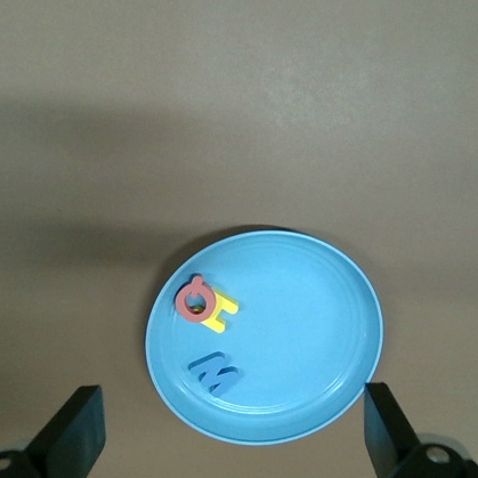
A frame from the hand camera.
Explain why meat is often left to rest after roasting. Resting lets the juices settle back through the meat, so it stays moist when carved.
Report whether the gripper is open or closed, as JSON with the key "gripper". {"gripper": "open"}
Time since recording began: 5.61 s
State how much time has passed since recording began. 5.61 s
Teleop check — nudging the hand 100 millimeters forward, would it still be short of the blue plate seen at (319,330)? Yes.
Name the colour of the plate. The plate is light blue.
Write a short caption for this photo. Colourful toy letters rest on a round plate between the jaws of a gripper.
